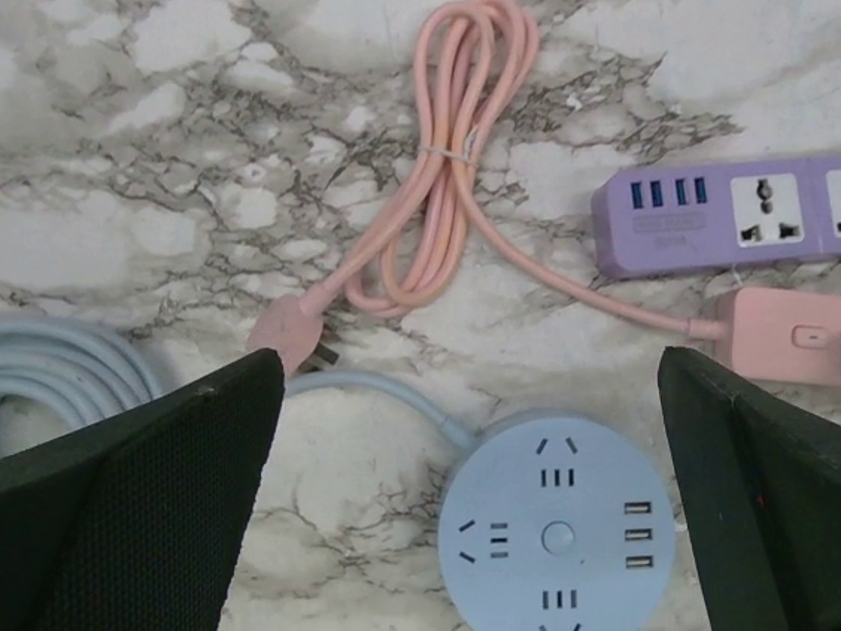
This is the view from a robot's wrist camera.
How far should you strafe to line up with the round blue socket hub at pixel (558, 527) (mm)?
32 millimetres right.

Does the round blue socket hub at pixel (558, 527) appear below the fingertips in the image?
Yes.

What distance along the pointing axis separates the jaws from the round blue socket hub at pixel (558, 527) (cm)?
1.8 centimetres.

